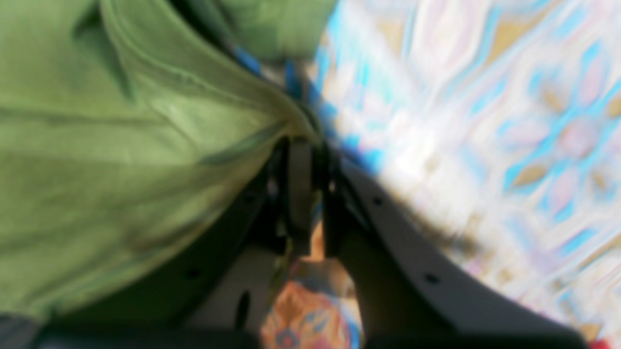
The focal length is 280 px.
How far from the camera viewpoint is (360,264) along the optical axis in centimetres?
8.1

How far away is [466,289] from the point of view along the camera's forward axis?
0.179ft

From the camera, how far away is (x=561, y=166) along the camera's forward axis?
0.410 ft

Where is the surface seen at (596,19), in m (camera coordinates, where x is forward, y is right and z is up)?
(0.109, 0.113, 0.062)

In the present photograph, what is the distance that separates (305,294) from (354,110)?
0.106 metres

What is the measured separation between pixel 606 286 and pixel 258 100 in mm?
187

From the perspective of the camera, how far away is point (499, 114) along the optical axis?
0.124m

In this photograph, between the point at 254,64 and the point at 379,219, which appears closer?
the point at 379,219

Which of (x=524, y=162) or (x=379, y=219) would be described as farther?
(x=524, y=162)

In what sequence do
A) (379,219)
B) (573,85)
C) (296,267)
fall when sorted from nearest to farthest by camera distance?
(379,219), (573,85), (296,267)

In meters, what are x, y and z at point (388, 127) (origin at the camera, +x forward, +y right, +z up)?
(0.135, 0.037, 0.022)

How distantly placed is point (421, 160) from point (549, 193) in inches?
2.32

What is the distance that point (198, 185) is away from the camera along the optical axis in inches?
5.52

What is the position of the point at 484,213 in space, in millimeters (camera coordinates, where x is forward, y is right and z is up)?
(136, 84, -19)

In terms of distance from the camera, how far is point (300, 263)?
159 millimetres

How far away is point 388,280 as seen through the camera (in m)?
0.065

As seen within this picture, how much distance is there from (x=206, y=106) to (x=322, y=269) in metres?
0.104

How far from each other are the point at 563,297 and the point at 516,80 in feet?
0.358

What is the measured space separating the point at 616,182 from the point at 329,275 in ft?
0.459

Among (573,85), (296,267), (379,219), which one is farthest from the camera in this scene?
(296,267)

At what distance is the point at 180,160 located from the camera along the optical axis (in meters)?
0.139

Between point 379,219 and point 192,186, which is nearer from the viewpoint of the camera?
point 379,219

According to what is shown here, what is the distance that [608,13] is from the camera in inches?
4.25
